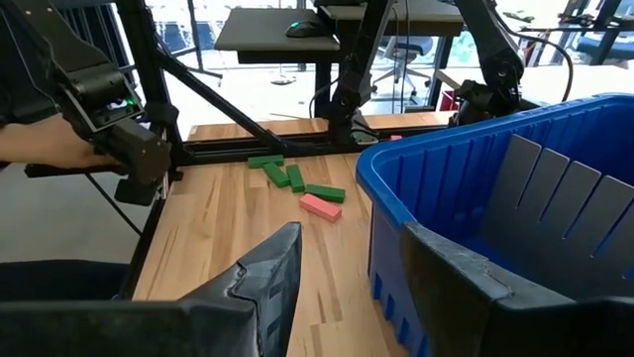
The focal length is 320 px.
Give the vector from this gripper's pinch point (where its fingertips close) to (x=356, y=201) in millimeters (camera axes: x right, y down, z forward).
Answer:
(51, 24, 488)

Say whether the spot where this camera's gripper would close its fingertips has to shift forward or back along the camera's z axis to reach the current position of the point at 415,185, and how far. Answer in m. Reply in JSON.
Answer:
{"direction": "forward", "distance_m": 0.283}

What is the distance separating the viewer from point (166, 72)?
581 mm

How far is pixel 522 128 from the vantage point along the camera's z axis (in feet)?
1.34

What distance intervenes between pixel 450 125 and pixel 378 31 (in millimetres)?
231

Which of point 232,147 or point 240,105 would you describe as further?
point 240,105

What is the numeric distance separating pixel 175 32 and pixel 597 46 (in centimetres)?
383.1

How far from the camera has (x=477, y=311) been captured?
62 mm

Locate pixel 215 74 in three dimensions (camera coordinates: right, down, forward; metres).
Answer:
(-1.046, -1.009, 3.095)

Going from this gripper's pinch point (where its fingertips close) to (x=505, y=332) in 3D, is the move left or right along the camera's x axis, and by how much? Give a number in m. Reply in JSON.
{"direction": "right", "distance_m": 0.020}

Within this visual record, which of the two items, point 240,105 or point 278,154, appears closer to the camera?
point 278,154

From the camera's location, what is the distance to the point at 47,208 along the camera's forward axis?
165.6cm

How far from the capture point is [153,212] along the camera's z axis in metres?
0.56

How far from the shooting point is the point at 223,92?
114.70 inches

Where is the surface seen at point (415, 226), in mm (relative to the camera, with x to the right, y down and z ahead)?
(29, 15, 101)

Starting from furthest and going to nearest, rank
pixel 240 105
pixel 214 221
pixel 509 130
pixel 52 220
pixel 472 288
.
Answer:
1. pixel 240 105
2. pixel 52 220
3. pixel 214 221
4. pixel 509 130
5. pixel 472 288

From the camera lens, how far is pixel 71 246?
1.46 meters

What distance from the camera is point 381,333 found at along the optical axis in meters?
0.39

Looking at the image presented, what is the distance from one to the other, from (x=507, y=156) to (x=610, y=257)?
0.509 ft

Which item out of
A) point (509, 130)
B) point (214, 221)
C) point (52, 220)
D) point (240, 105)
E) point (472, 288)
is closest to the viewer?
point (472, 288)

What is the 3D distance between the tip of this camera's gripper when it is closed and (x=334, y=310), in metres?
0.34

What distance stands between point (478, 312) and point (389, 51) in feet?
10.53

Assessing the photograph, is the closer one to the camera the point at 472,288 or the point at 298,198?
the point at 472,288

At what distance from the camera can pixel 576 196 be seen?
361 mm

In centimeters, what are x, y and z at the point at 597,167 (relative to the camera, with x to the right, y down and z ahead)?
(43.2, -1.9, 49.9)

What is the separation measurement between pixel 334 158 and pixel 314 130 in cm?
13.6

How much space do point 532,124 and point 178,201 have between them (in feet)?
1.88
